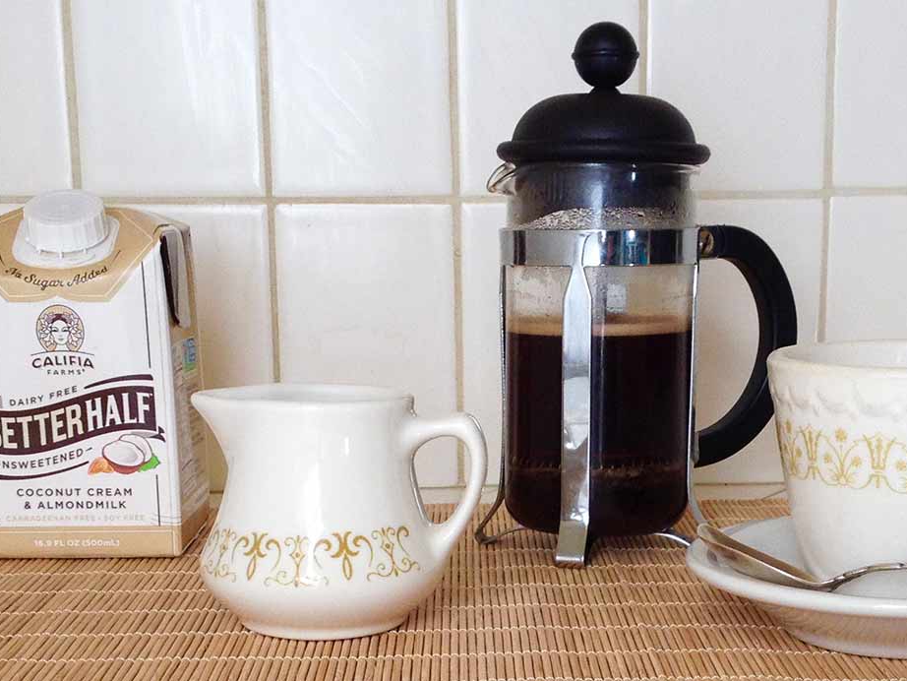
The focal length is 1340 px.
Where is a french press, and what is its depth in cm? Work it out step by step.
Pixel: (612, 312)
Endpoints: (580, 566), (612, 27)
Size in pixels = √((612 − 580)² + (566 − 27)²) = 540 px
Real size ≈ 21.2 cm
Depth = focal length × real size ÷ size in pixels = 1340 × 21.2 ÷ 540 = 52.6 cm
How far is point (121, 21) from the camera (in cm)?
63.6
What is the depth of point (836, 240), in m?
0.664
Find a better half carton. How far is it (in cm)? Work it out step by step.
Pixel: (81, 382)
Endpoints: (69, 191), (92, 552)
Size in pixels = √((92 − 69)² + (552 − 191)²) = 362 px
Real size ≈ 14.2 cm
Depth = focal length × real size ÷ size in pixels = 1340 × 14.2 ÷ 362 = 52.6 cm
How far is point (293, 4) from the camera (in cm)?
63.7
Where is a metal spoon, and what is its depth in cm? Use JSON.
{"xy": [809, 583], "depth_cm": 43.9}
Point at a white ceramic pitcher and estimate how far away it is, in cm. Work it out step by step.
Pixel: (329, 507)
Endpoints: (292, 638), (360, 386)
Size in pixels = √((360 − 292)² + (638 − 386)²) = 261 px
Real size ≈ 8.5 cm
Depth = focal length × real size ÷ size in pixels = 1340 × 8.5 ÷ 261 = 43.6 cm
